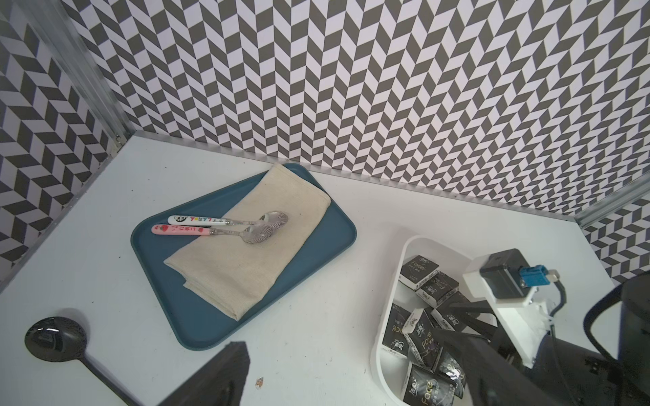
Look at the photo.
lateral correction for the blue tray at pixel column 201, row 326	left
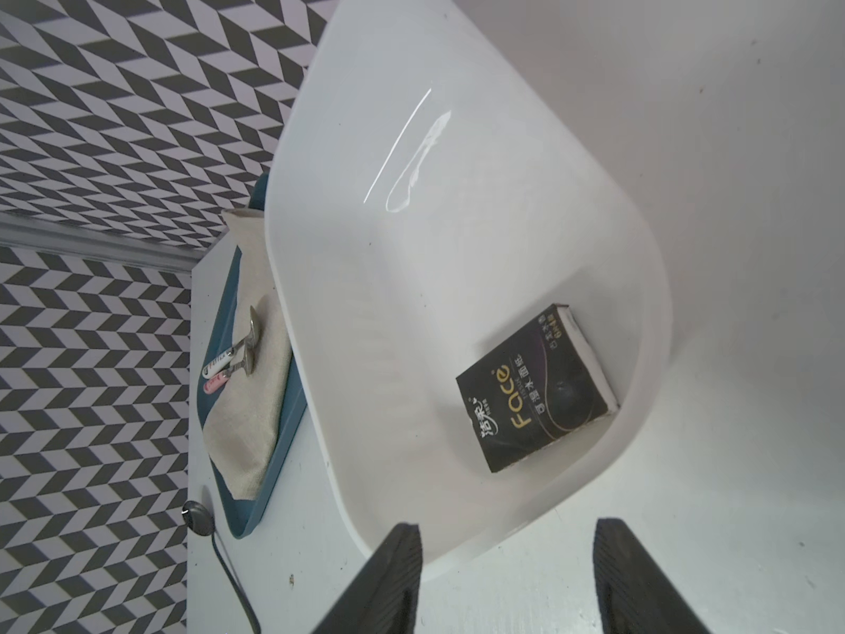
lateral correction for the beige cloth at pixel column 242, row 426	left
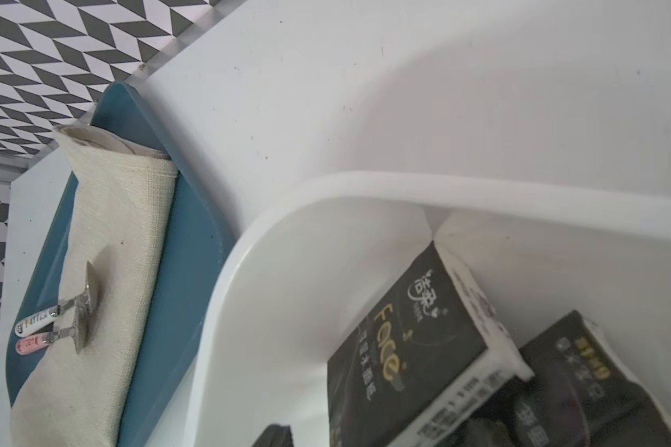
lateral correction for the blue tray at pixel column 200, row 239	left
